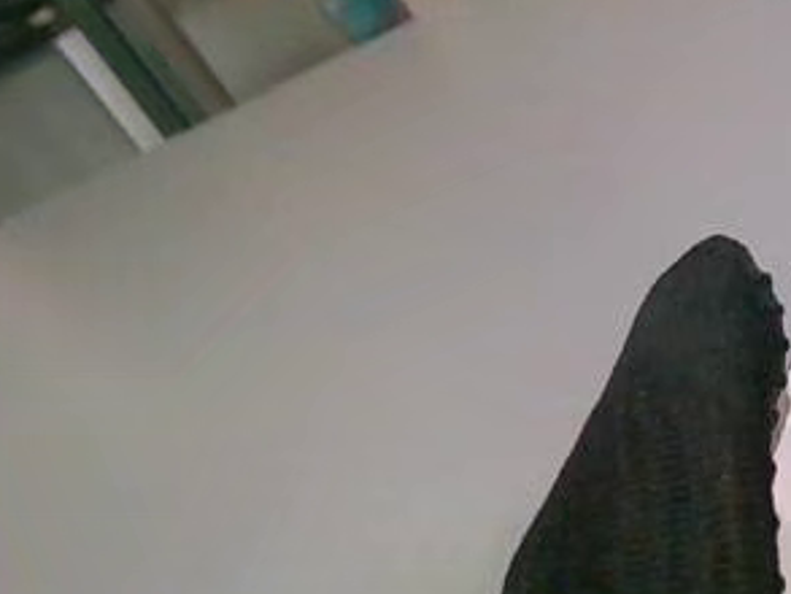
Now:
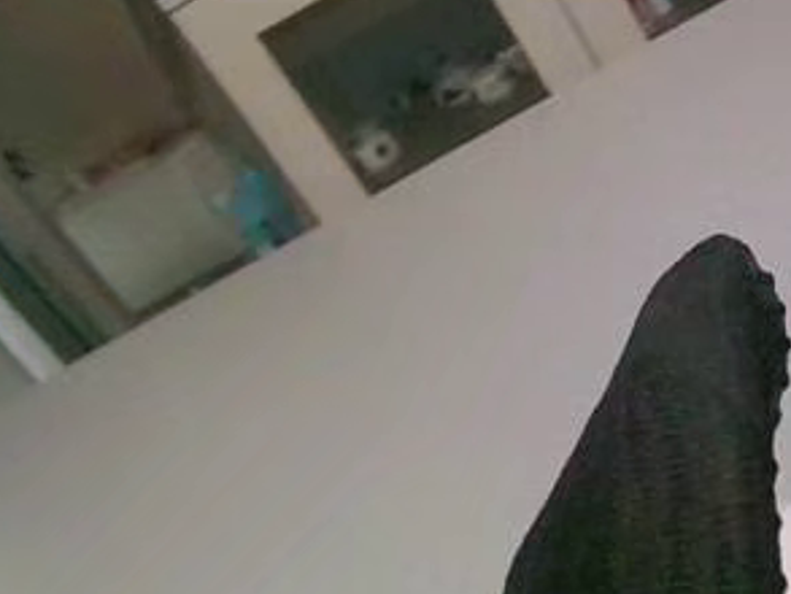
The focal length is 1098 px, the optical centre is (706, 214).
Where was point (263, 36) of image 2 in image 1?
out of view
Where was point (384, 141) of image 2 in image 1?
out of view
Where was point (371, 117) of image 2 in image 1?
out of view
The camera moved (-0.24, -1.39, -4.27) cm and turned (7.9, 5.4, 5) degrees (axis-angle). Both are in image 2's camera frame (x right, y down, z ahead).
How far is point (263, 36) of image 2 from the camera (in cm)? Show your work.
In image 1: out of view, so can't triangulate
Estimated depth ≈ 108.1 cm
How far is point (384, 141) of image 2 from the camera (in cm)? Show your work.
In image 1: out of view, so can't triangulate
Estimated depth ≈ 115.4 cm
